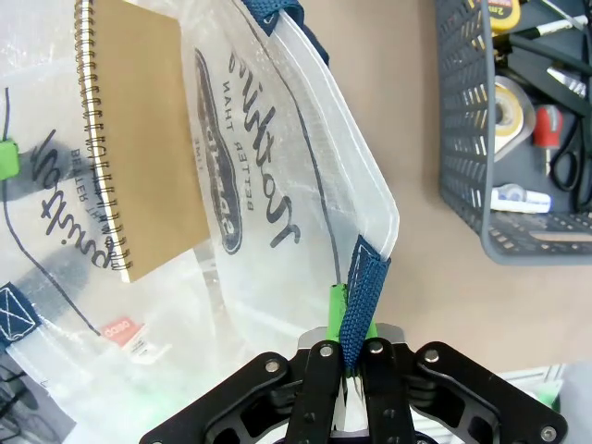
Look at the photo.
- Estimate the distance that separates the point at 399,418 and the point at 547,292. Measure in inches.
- Best guess: 13.8 inches.
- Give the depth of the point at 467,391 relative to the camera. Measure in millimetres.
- It's about 79 millimetres away.
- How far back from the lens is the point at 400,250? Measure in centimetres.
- Maybe 31.8 centimetres.
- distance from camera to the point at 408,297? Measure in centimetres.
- I'd say 32.7 centimetres.
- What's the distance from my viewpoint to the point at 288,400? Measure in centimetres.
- 9.8 centimetres from the camera.
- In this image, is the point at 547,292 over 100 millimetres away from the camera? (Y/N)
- Y
